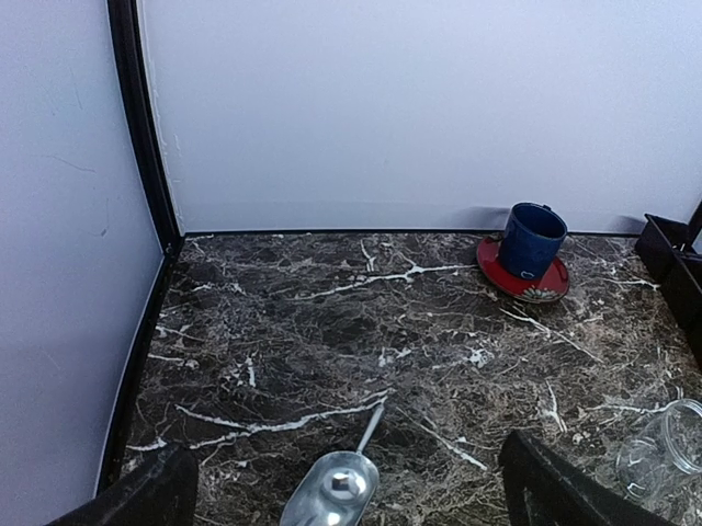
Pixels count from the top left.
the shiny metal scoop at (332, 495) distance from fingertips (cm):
21.2
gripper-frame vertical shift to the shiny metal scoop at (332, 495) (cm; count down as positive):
18.6
